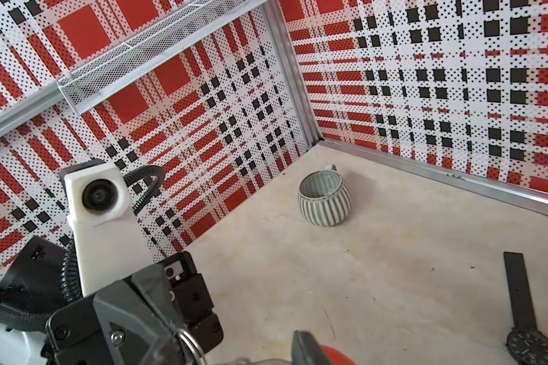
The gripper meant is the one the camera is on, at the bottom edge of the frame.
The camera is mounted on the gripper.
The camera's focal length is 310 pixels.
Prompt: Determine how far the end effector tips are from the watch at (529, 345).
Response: 43cm

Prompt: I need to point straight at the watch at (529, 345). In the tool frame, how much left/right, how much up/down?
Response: right 33cm, down 21cm

